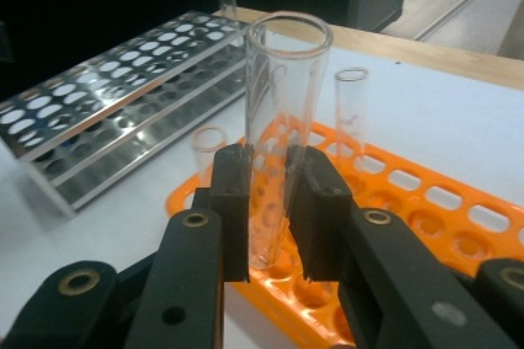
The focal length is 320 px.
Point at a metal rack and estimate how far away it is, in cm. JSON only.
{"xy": [95, 135], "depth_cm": 27.6}
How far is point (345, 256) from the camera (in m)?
0.081
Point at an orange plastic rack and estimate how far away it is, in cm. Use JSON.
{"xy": [472, 229], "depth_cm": 15.9}
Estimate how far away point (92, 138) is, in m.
0.273
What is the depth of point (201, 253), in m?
0.064
